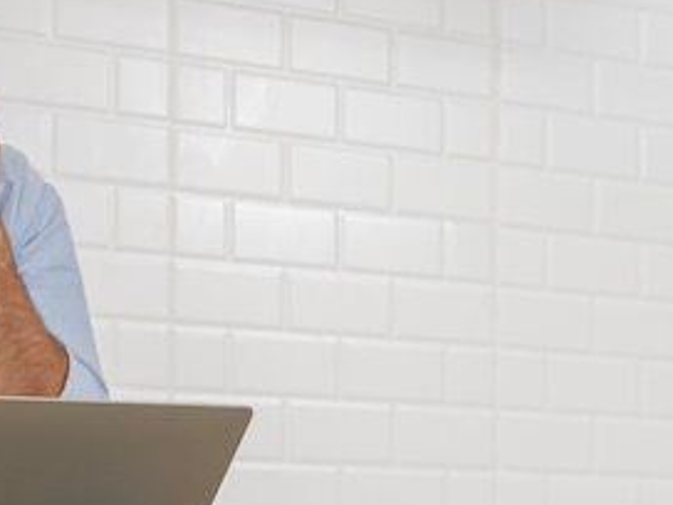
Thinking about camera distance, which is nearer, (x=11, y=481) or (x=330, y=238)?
(x=11, y=481)

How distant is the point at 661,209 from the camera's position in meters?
3.84

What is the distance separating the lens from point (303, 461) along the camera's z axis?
3391 mm

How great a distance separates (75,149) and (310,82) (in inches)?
16.7

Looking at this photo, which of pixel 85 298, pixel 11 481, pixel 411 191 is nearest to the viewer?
pixel 11 481

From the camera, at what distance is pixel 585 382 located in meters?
3.72

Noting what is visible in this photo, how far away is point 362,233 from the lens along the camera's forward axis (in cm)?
348

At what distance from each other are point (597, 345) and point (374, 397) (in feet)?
1.49

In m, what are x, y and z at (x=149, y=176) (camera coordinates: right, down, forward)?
(-0.27, -0.11, 3.27)

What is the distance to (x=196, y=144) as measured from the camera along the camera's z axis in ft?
10.9

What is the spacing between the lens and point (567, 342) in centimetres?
370

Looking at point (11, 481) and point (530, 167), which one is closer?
point (11, 481)

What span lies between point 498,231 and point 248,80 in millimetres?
507

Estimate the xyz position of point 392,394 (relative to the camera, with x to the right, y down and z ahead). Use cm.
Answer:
(8, 21, 349)

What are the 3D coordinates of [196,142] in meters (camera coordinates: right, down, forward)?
(-0.20, -0.16, 3.32)

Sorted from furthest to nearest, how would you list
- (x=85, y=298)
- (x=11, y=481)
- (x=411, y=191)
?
(x=411, y=191) > (x=85, y=298) > (x=11, y=481)

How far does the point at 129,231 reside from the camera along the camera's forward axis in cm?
325

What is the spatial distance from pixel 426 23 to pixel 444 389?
1.85ft

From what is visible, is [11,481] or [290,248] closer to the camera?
[11,481]

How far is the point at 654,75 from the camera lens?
386 cm

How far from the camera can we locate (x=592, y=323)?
3.74 metres

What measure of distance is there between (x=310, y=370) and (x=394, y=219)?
0.28m

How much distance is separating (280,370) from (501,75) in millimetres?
630
